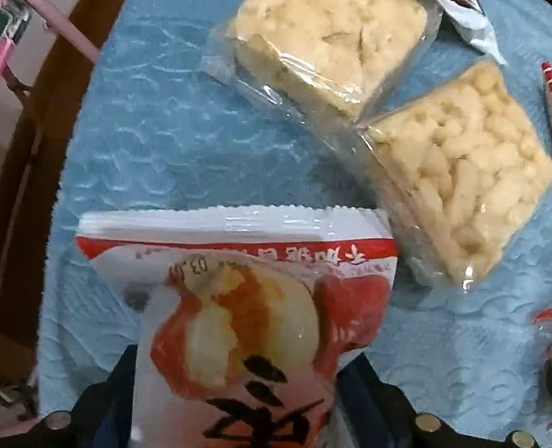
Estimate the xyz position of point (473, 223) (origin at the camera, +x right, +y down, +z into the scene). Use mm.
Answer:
(65, -2, 103)

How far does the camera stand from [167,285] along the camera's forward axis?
0.077 meters

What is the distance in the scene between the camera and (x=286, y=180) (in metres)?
0.125

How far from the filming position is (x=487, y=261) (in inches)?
4.07

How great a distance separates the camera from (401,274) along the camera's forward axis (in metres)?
0.127

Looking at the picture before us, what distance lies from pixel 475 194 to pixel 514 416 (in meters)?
0.123

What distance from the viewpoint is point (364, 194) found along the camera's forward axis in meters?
0.127

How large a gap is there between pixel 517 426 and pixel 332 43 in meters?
0.197

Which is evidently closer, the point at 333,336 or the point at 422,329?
the point at 333,336

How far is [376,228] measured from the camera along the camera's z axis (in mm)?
100

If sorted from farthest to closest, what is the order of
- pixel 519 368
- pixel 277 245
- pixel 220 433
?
pixel 519 368, pixel 277 245, pixel 220 433

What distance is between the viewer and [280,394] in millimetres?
69

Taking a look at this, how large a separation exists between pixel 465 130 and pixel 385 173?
3.8 centimetres

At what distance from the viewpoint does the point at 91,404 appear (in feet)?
0.231

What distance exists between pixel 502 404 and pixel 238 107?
18.0 cm

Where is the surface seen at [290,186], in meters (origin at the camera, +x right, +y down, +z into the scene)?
(0.005, -0.014, 0.125)

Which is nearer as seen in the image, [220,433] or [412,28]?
[220,433]

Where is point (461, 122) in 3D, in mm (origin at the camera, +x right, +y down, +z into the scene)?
(65, -37, 108)

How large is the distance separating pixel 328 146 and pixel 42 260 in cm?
84.3

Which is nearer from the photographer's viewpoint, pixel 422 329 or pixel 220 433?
pixel 220 433

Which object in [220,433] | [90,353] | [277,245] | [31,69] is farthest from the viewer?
[31,69]

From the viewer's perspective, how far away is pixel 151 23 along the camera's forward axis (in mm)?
126

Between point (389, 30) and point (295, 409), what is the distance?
0.407ft
